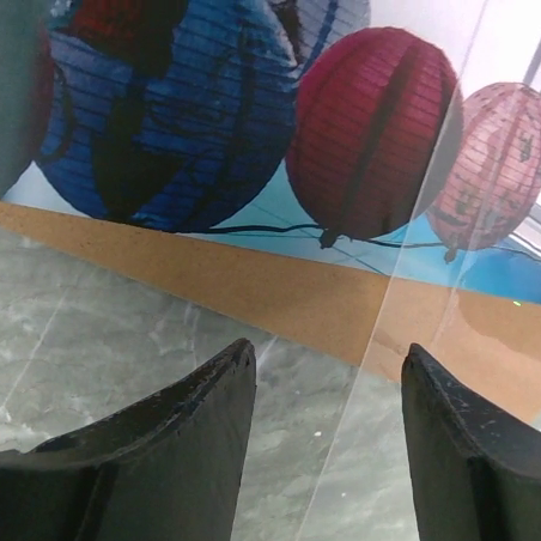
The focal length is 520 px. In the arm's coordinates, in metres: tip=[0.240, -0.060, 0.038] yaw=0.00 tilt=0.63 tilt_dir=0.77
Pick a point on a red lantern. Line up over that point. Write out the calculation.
Red lantern: at (486, 200)
Going straight down, the gripper lands at: (292, 308)
Error right in the image ≈ 0.075 m
Error up in the image ≈ 0.028 m
Image right, in the arm's axes = (cos(yaw), sin(yaw)) = (cos(0.00), sin(0.00)) = (1.000, 0.000)
Image up, in the arm's axes = (-sin(yaw), cos(yaw)) = (0.000, 1.000)
Move = error right * image right + error up * image up = 0.075 * (1.000, 0.000) + 0.028 * (0.000, 1.000) = (0.075, 0.028) m
Target = tip + move = (0.240, -0.060) + (0.075, 0.028) = (0.315, -0.032) m
Length of the move = sqrt(0.075^2 + 0.028^2) = 0.080 m
Already lined up (within 0.02 m)? 0.080 >= 0.02, so no
